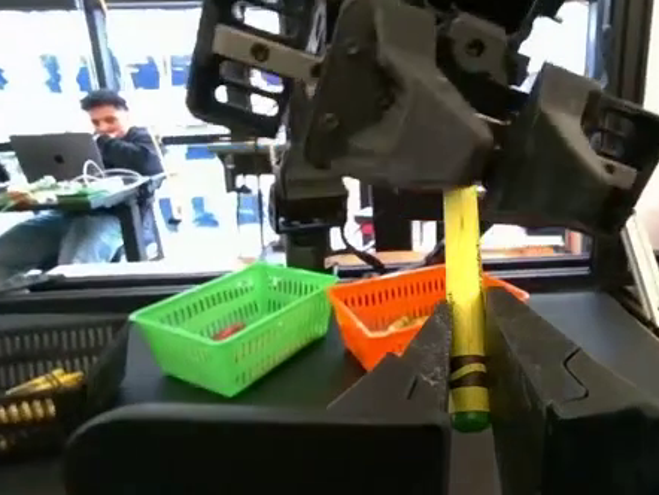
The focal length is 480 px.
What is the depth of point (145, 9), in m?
2.868
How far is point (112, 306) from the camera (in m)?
0.548
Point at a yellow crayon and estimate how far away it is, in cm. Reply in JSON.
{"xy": [468, 400], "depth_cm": 9.6}
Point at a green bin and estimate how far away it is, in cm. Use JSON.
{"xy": [281, 291], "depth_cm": 51.0}
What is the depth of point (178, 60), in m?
2.954
